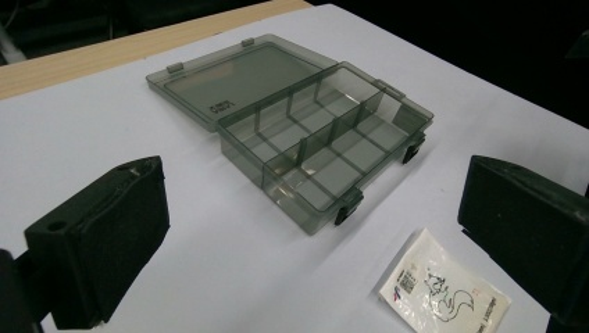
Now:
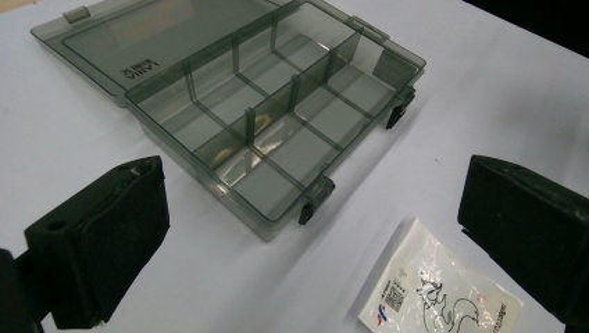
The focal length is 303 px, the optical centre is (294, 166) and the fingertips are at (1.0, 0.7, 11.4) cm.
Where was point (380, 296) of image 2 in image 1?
[396, 279]
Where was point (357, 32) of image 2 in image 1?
[381, 91]
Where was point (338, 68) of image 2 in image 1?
[365, 117]
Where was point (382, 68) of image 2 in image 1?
[400, 118]
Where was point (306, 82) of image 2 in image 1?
[341, 124]
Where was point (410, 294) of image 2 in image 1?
[419, 283]
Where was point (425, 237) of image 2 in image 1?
[432, 243]
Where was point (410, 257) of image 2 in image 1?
[419, 256]
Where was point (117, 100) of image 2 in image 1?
[208, 126]
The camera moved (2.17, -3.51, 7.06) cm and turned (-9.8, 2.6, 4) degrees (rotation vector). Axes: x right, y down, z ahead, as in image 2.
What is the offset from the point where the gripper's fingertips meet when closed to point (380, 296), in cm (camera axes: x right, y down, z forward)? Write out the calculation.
In image 1: (396, 279)
Lens distortion: small
Without the rotation = (396, 279) rotated by (9.8, -2.6, -4) degrees = (382, 216)
Disparity in y = 216 - 296 = -80 px
Pixels from centre = 216 - 166 = 50 px
Depth = (focal length * move down - pixels from centre * move ahead) / disparity = (303 * (-3.51) - 50 * 7.06) / (-80) = (-1063.53 - 353) / (-80) = -1416.53 / (-80) = 17.7 cm
Right of the camera = (x - centre x) * depth / focal length = (380 - 294) * 17.7 / 303 = 5.0 cm
Down from the camera = (y - centre y) * depth / focal length = (296 - 166) * 17.7 / 303 = 7.6 cm
From the fingertips = (right, down, depth) - fingertips = (5.0, 7.6, 17.7) - (1.0, 0.7, 11.4) = (4.0, 6.9, 6.3) cm
Between the fingers? no
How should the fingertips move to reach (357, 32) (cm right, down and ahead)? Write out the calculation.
In image 1: (381, 91)
Lens distortion: small
Without the rotation = (381, 91) rotated by (9.8, -2.6, -4) degrees = (364, 28)
Disparity in x = 364 - 357 = 7 px, too small to triangulate
Depth ~ 26.4 cm
Right of the camera = (x - centre x) * depth / focal length = (357 - 294) * 26.4 / 303 = 5.5 cm
Down from the camera = (y - centre y) * depth / focal length = (32 - 166) * 26.4 / 303 = -11.7 cm
From the fingertips = (right, down, depth) - fingertips = (5.5, -11.7, 26.4) - (1.0, 0.7, 11.4) = (4.5, -12.4, 15.0) cm
Between the fingers? no
